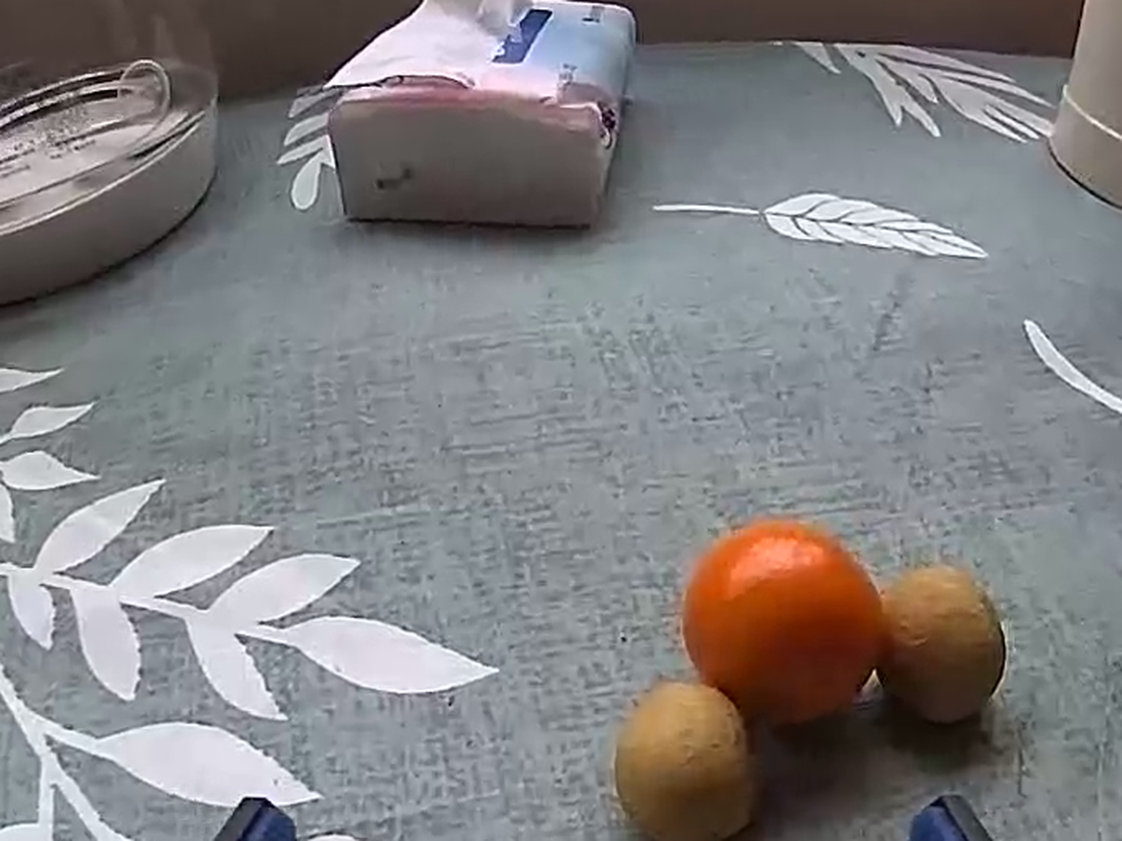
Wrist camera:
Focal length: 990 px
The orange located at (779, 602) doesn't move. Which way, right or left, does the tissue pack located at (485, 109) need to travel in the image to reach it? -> Right.
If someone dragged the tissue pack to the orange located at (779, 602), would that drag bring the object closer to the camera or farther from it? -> Closer.
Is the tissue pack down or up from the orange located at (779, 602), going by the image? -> Up.
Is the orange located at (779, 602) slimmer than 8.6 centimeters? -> Yes.
